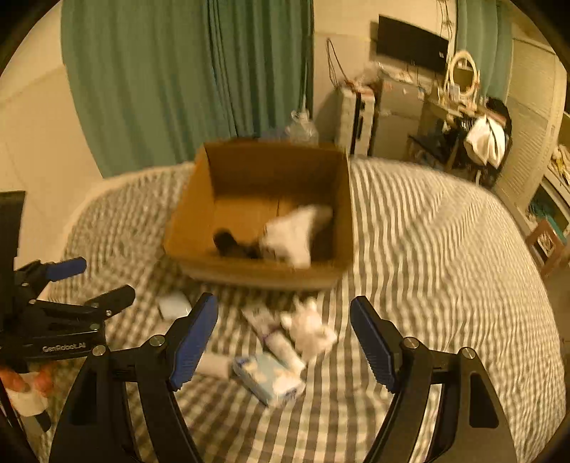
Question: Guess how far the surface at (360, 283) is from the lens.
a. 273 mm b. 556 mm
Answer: a

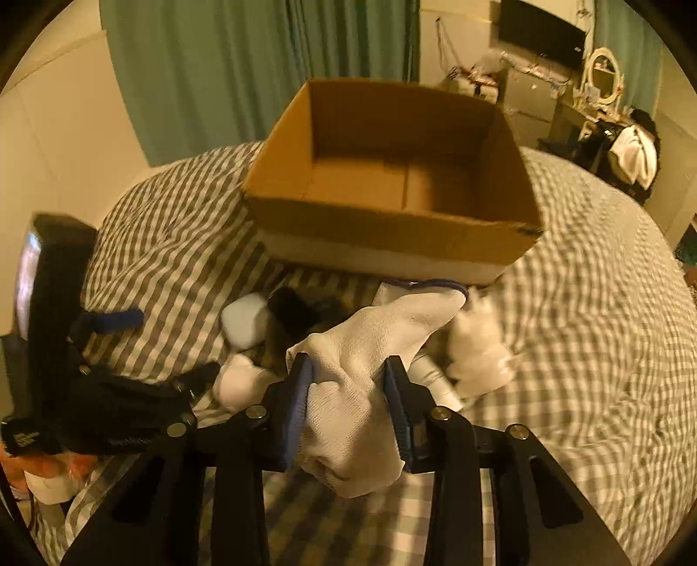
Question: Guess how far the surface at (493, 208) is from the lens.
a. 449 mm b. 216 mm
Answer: b

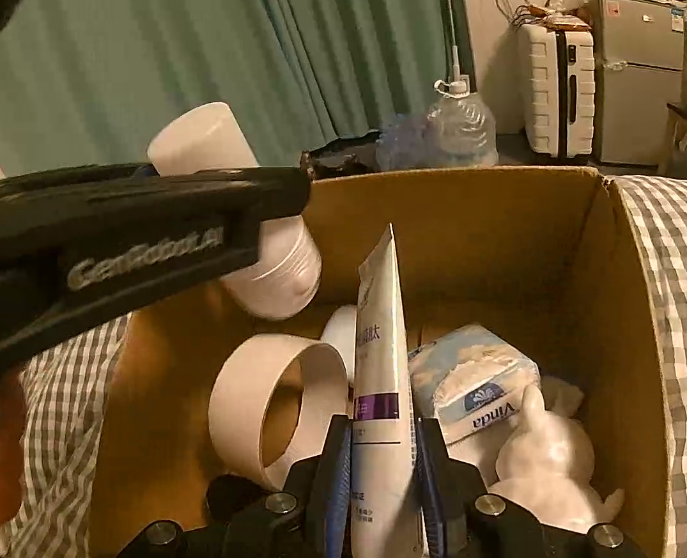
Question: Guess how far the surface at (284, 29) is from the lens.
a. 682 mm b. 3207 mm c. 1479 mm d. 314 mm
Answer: c

